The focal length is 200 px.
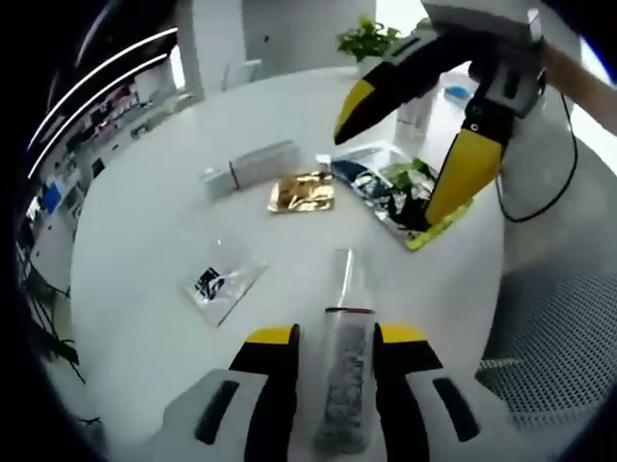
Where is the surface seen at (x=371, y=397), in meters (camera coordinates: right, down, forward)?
(0.026, 0.097, 0.093)

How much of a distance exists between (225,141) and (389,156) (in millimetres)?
276

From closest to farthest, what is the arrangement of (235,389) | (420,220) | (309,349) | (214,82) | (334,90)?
1. (235,389)
2. (309,349)
3. (420,220)
4. (334,90)
5. (214,82)

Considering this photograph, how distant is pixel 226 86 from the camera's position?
0.803 meters

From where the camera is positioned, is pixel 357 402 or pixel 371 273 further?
pixel 371 273

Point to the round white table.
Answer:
(145, 241)

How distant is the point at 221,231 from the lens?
0.569 ft

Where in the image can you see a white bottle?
(254,166)

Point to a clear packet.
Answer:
(222, 279)

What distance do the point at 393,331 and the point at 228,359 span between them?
107 millimetres

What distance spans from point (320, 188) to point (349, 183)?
31mm

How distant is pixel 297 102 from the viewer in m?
0.429

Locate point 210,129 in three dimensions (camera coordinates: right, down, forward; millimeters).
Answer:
(-269, -246, 359)

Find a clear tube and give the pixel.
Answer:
(344, 361)

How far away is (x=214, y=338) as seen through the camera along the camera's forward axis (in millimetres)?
115

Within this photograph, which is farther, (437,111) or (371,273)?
(437,111)

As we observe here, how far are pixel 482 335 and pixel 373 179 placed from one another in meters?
0.182

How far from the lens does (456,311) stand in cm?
12.4

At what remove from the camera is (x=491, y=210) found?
18.9 centimetres

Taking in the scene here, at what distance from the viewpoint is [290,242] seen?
165 millimetres

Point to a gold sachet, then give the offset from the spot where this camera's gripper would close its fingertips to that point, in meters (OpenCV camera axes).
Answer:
(302, 192), offset (-0.024, -0.096, 0.077)

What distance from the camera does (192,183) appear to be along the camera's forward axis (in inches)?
8.93
